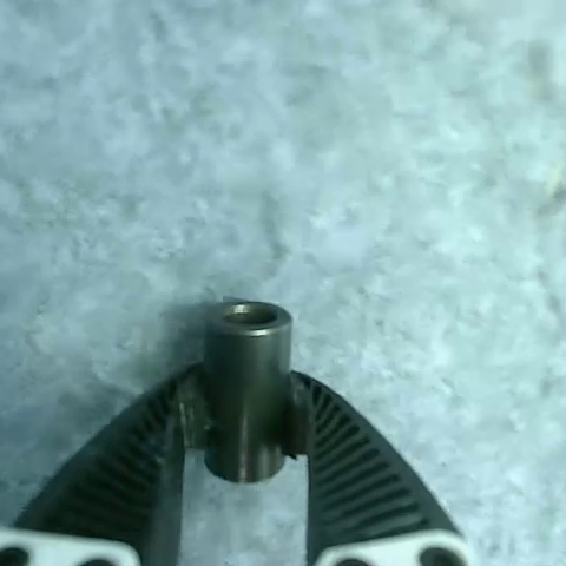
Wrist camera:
**Question:** What's the grasp width for the short dark metal sleeve located at (249,335)?
**Answer:** 18 millimetres

**Question:** Roughly how long would you say the short dark metal sleeve located at (249,335) is?
A) 64 millimetres
B) 38 millimetres
**Answer:** B

**Question:** For this image, determine the depth of the short dark metal sleeve located at (249,335).
A) 455 millimetres
B) 103 millimetres
C) 216 millimetres
D) 959 millimetres
**Answer:** B

